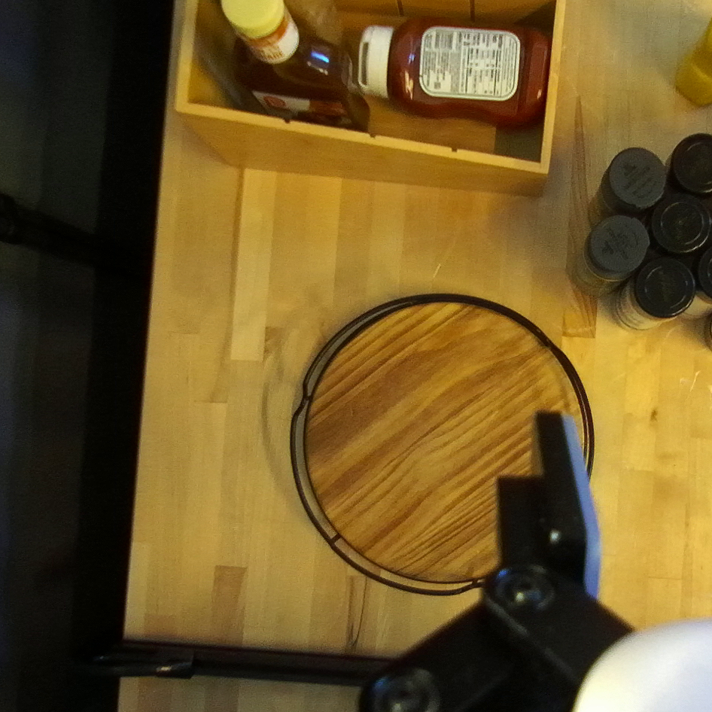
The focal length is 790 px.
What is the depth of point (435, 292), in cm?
67.7
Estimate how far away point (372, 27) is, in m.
0.624
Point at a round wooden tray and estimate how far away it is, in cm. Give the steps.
Pixel: (430, 381)
Opposite edges: (329, 542), (534, 325)
Size in the image = √((534 − 329)² + (542 − 325)²) = 299 px
Real size ≈ 24.5 cm
Distance = focal length × real size ÷ size in the image = 790 × 24.5 ÷ 299 = 64.7 cm
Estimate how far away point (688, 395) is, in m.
0.668
